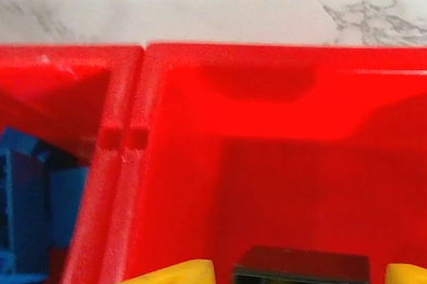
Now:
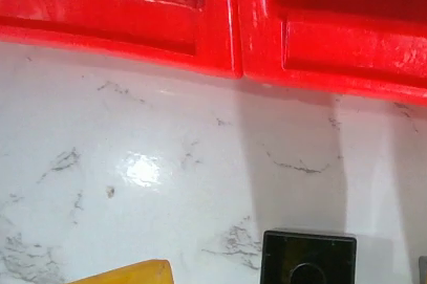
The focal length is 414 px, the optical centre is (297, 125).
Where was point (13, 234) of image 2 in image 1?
out of view
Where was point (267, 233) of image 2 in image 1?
out of view
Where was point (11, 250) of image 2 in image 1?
out of view
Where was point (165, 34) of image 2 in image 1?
out of view
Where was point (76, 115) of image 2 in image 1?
out of view
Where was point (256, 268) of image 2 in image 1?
out of view
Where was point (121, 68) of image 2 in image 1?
out of view
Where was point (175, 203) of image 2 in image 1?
out of view
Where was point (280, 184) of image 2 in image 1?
out of view
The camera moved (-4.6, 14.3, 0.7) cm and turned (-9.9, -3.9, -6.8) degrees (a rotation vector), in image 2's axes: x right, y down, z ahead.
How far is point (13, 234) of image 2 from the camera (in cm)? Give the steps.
Match in image 1: out of view, so can't triangulate
Depth ≈ 18.0 cm
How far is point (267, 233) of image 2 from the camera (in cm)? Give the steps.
Match in image 1: out of view, so can't triangulate
Depth ≈ 14.2 cm
